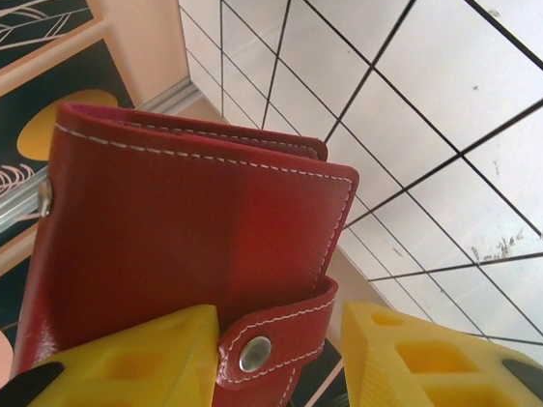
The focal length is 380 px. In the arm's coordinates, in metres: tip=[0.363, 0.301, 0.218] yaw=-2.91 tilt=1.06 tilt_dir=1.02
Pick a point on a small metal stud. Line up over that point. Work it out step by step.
Small metal stud: pixel (252, 354)
Spot straight below the gripper: (287, 312)
Error right in the picture ≈ 0.002 m
Error up in the picture ≈ 0.001 m
Picture right, in the arm's axes = (cos(yaw), sin(yaw)) = (cos(-2.91), sin(-2.91)) = (-0.973, -0.230)
Picture up, in the arm's axes = (-sin(yaw), cos(yaw)) = (0.230, -0.973)
Move = error right × picture right + error up × picture up = 0.002 × (-0.973, -0.230) + 0.001 × (0.230, -0.973) = (-0.002, -0.001) m
Target = tip + move = (0.363, 0.301) + (-0.002, -0.001) = (0.361, 0.300) m
Length of the move = √((-0.002)² + (-0.001)²) = 0.002 m
Lined up to begin with (within 0.02 m)? 0.002 < 0.02, so yes
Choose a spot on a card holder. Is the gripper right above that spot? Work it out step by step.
Card holder: pixel (185, 234)
Spot straight below the gripper: (287, 312)
Error right in the picture ≈ -0.023 m
Error up in the picture ≈ 0.026 m
Picture right, in the arm's axes = (cos(yaw), sin(yaw)) = (cos(-2.91), sin(-2.91)) = (-0.973, -0.230)
Picture up, in the arm's axes = (-sin(yaw), cos(yaw)) = (0.230, -0.973)
Move = error right × picture right + error up × picture up = -0.023 × (-0.973, -0.230) + 0.026 × (0.230, -0.973) = (0.028, -0.020) m
Target = tip + move = (0.363, 0.301) + (0.028, -0.020) = (0.391, 0.281) m
Length of the move = √(0.028² + (-0.020)²) = 0.034 m
Lined up (within 0.02 m)? 0.034 ≥ 0.02, so no
